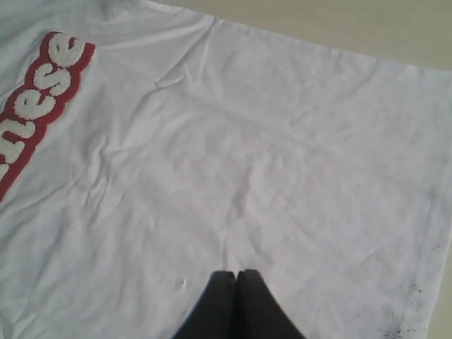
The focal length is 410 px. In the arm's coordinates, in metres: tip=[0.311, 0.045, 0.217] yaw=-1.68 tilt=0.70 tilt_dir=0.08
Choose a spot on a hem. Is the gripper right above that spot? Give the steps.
Hem: at (449, 197)
Going straight down, the gripper lands at: (273, 319)
Offset right in the image ≈ 0.155 m
Offset up in the image ≈ 0.103 m
Image right, in the arm's axes = (cos(yaw), sin(yaw)) = (cos(-1.68), sin(-1.68)) = (-0.109, -0.994)
Image up, in the arm's axes = (-sin(yaw), cos(yaw)) = (0.994, -0.109)
Move = offset right × image right + offset up × image up = 0.155 × (-0.109, -0.994) + 0.103 × (0.994, -0.109) = (0.085, -0.165) m
Target = tip + move = (0.311, 0.045) + (0.085, -0.165) = (0.396, -0.120) m
Distance to move = √(0.085² + (-0.165)²) = 0.186 m
Lined up (within 0.02 m)? 0.186 ≥ 0.02, so no
